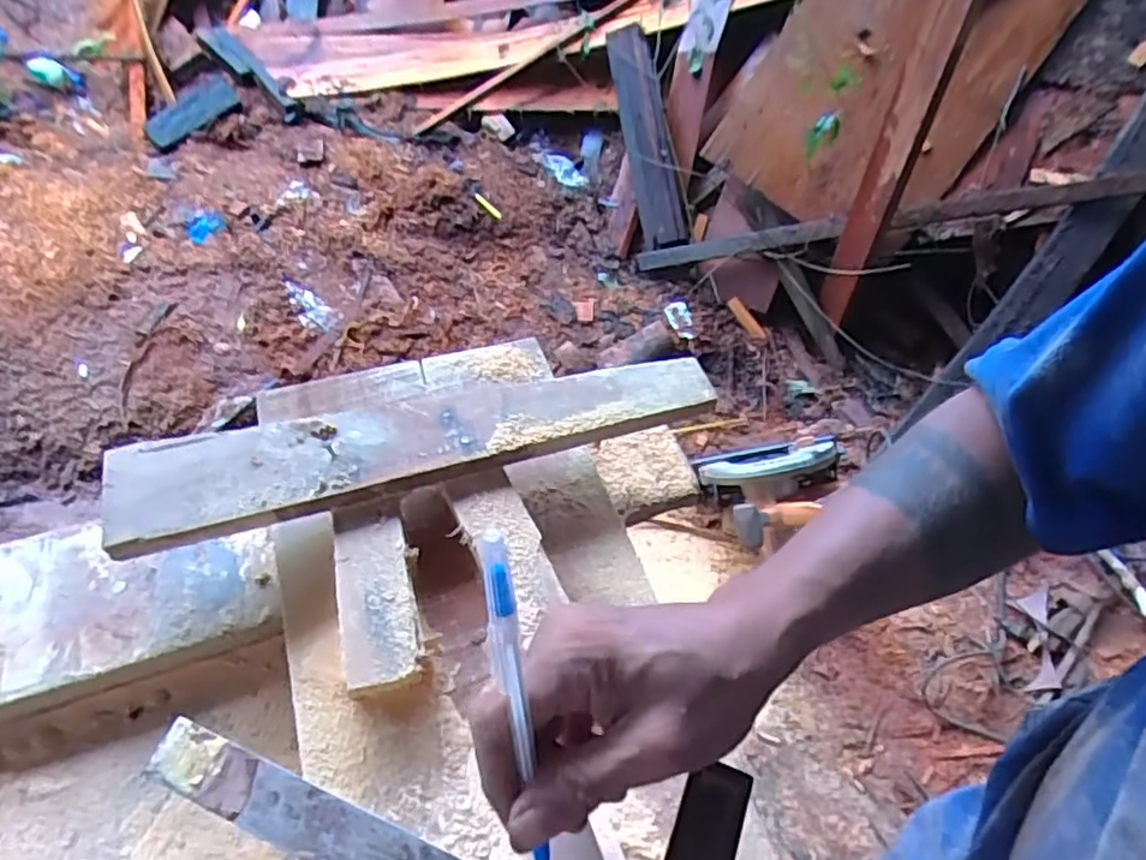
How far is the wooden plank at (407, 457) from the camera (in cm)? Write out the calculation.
Endpoints: (101, 507), (701, 368)
Physical size ≈ 41.2 cm
Apparent size = √((701 - 101)² + (507 - 368)²) = 616 px
Focal length ≈ 710 px
Distance from the camera = focal length · physical size / apparent size = 710 · 41.2 / 616 = 47.5 cm
